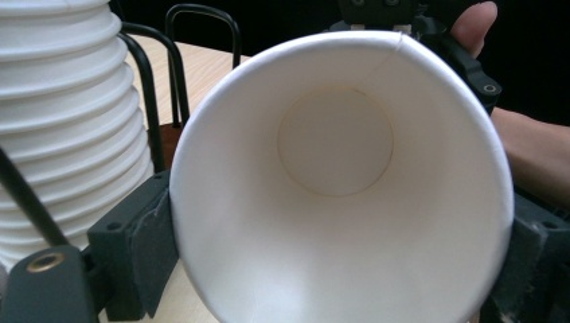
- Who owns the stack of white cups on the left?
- The photo doesn't show who owns the stack of cups.
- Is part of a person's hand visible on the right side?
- Yes, it is.
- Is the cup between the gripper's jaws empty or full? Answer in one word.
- Empty
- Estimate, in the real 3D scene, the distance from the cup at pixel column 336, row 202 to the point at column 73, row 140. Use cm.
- distance from the cup at pixel column 336, row 202 to the point at column 73, row 140 is roughly 11.0 cm
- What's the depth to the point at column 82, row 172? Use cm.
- The point at column 82, row 172 is at a depth of 12.7 cm.
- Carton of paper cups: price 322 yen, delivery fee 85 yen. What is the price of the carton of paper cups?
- The carton of paper cups is priced at 322 yen.
